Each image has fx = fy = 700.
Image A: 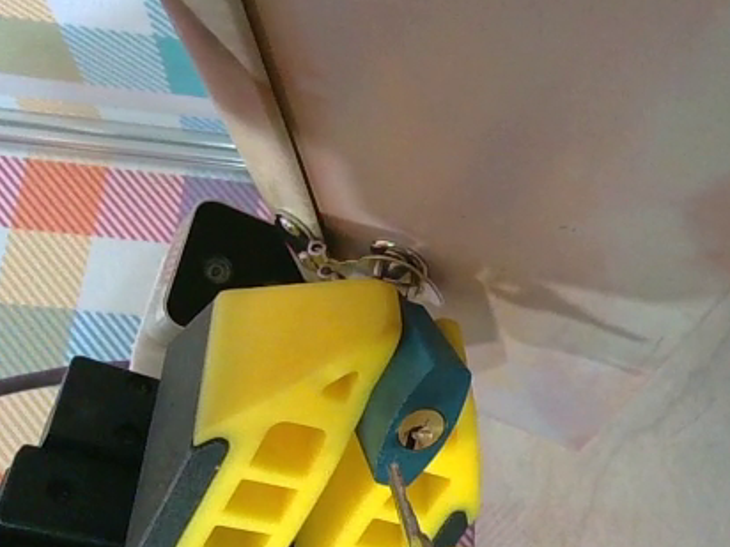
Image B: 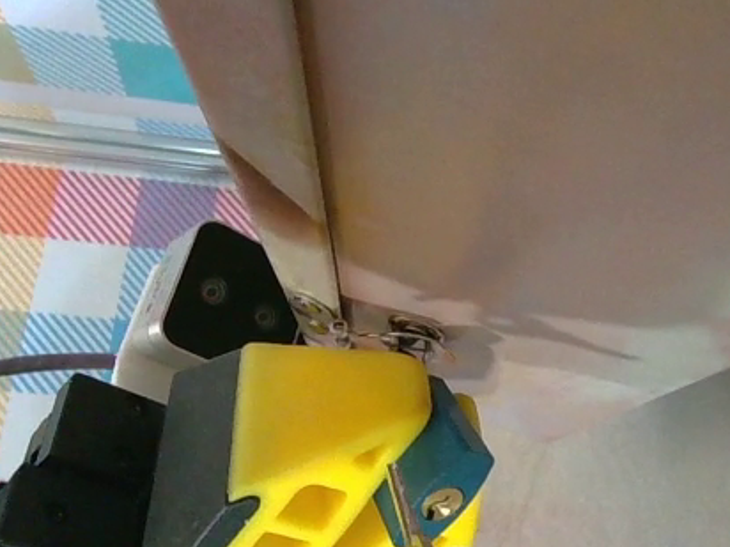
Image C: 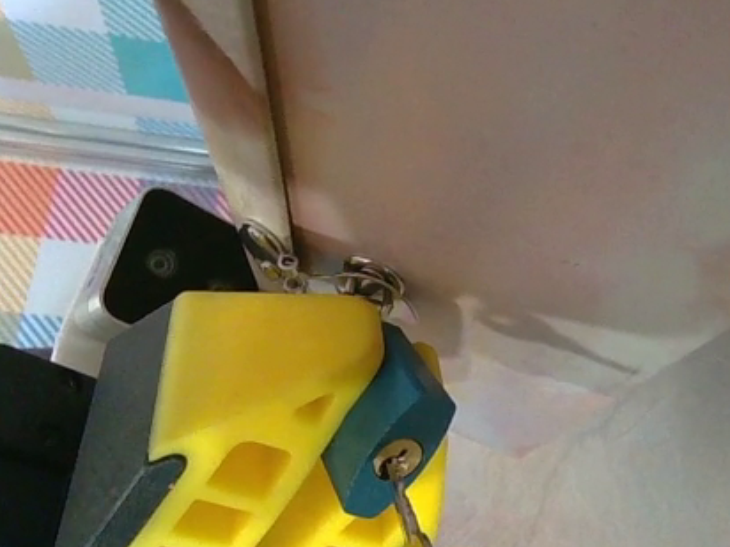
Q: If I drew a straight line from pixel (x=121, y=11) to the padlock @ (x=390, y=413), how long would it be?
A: 25.1 inches
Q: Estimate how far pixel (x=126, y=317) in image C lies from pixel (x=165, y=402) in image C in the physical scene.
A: 3.1 inches
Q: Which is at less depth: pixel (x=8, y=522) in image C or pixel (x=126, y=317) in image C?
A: pixel (x=8, y=522) in image C
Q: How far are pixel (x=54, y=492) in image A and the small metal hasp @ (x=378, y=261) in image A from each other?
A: 3.4 inches
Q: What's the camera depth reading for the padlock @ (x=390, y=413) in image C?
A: 4.2 inches
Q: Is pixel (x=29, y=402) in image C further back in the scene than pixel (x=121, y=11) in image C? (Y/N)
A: N
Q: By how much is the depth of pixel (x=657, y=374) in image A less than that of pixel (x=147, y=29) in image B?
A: 14.9 inches
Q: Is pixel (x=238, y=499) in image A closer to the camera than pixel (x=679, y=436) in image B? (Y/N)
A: Y
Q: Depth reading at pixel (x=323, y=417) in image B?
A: 5.0 inches
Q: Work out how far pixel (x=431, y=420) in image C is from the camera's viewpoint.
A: 4.2 inches
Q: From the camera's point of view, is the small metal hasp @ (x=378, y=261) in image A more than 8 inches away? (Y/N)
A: N
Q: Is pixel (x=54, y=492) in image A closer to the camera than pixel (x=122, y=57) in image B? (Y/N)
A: Y
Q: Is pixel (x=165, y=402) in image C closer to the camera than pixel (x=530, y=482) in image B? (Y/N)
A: Y
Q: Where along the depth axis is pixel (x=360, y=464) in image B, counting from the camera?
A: 5.0 inches
